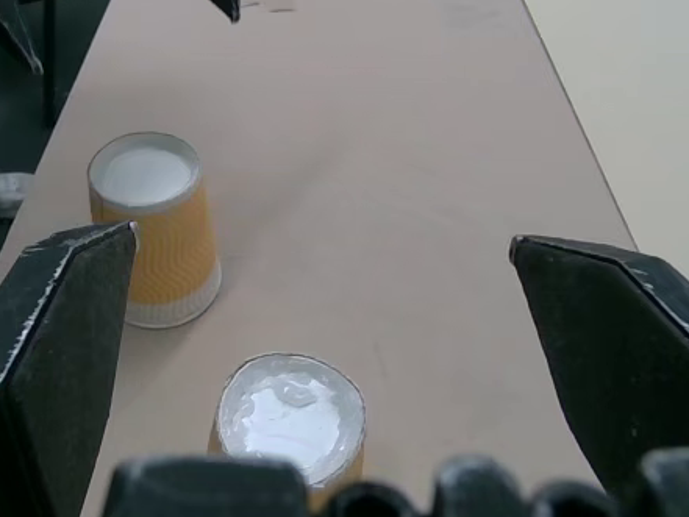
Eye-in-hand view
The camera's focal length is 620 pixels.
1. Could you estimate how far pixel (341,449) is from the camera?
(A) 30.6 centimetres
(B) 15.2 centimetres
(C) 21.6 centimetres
C
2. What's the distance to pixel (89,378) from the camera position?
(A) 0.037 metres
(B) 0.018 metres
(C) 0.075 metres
C
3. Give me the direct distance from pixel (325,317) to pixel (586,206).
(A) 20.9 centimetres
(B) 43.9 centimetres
A
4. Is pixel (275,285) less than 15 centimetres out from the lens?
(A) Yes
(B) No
B
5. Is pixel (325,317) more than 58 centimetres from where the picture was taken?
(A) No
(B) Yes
A
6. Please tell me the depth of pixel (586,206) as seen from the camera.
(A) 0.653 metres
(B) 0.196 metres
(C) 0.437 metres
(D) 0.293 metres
C
